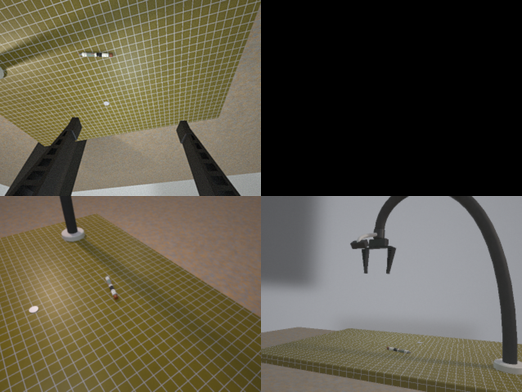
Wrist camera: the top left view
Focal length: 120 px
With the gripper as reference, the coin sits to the left.
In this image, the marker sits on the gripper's left.
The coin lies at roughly 50 cm from the camera.
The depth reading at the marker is 36 cm.
